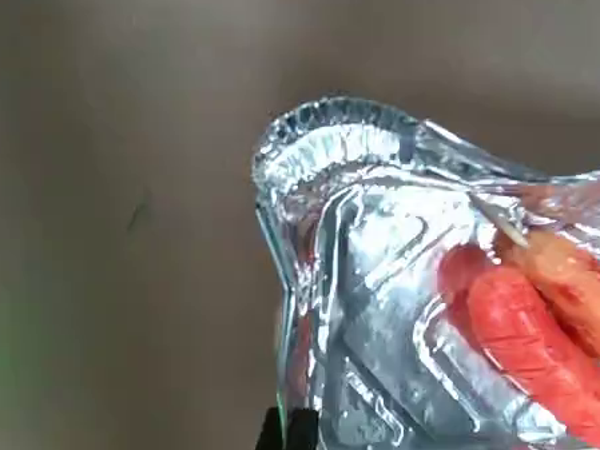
Give me the depth of the spot at x=372, y=243.
1: 178 millimetres 2: 83 millimetres 3: 39 millimetres 4: 381 millimetres

1

Which is the more distant of the spot at x=56, y=338 and the spot at x=341, y=225?
1: the spot at x=341, y=225 2: the spot at x=56, y=338

2

how far apart the spot at x=190, y=26 and the spot at x=372, y=243
1: 47 millimetres 2: 222 millimetres 3: 102 millimetres 4: 484 millimetres

3

Kindly provide the distance between the spot at x=397, y=64 and the spot at x=341, y=225.
1: 64 millimetres 2: 35 millimetres

1

The spot at x=408, y=95 is how far from the spot at x=56, y=338?
1: 1015 millimetres 2: 224 millimetres 3: 477 millimetres

2

Estimate depth: the spot at x=428, y=327.
1: 321 millimetres 2: 182 millimetres

2

What depth does the camera see the spot at x=408, y=95 at?
1: 196 millimetres 2: 431 millimetres

1

